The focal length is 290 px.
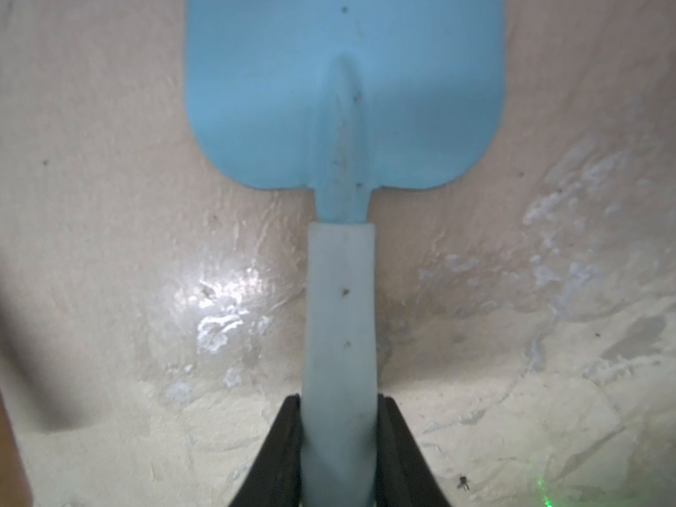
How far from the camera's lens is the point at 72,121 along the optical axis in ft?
0.26

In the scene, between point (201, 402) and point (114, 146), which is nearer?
point (114, 146)

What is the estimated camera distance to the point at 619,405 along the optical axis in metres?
0.11

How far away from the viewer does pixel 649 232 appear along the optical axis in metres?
0.09

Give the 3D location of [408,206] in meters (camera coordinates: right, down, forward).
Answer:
(0.021, -0.013, 0.086)

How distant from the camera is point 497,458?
0.394ft

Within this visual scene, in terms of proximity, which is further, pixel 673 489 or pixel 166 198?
pixel 673 489

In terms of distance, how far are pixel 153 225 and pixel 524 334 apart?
0.12 m

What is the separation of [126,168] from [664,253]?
0.16 metres

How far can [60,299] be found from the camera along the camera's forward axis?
0.315 feet

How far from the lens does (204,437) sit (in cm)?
11.7

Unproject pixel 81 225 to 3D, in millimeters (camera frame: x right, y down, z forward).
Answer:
(-77, -8, 88)

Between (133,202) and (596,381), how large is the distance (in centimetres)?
16.7

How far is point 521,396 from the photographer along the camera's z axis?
4.30 inches

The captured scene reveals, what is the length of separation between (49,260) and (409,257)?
11.3cm

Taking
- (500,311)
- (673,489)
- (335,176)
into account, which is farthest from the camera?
(673,489)

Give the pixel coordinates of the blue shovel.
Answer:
(344, 85)

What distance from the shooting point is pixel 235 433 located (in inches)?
4.57
